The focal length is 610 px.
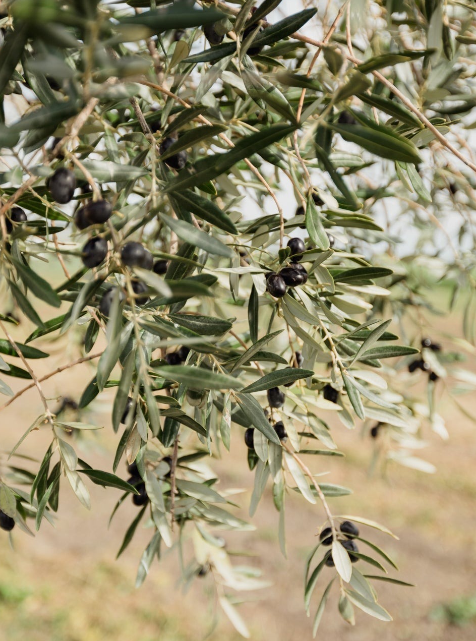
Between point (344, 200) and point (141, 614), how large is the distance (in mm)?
2929

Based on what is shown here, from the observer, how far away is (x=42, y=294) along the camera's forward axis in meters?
0.49

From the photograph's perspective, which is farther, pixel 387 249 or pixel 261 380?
pixel 387 249

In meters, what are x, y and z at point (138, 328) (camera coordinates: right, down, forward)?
(-0.08, 0.01, 0.49)

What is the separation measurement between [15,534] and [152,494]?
3.28m

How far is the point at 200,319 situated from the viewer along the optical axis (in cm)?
62

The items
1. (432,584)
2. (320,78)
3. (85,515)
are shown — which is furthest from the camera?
(85,515)

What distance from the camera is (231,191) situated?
2.67 feet

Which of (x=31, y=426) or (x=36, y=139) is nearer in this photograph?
(x=36, y=139)

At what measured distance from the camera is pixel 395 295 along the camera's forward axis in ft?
4.21

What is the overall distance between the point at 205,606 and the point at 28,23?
3437 millimetres

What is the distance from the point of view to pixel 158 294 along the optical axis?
0.52 metres

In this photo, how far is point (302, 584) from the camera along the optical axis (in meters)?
3.55

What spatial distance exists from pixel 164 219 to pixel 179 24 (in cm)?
14

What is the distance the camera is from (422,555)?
12.6 feet

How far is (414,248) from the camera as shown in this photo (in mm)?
1617

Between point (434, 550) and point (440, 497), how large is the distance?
2.56 ft

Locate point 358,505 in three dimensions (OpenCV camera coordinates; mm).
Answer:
(857, 1311, 4357)

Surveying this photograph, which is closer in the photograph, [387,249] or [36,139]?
[36,139]

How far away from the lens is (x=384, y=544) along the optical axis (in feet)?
13.1

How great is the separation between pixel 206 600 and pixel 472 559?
1.69m

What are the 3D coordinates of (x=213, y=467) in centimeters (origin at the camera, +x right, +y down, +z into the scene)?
(-19, 112, 470)

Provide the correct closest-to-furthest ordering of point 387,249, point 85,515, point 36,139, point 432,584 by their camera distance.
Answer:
point 36,139, point 387,249, point 432,584, point 85,515
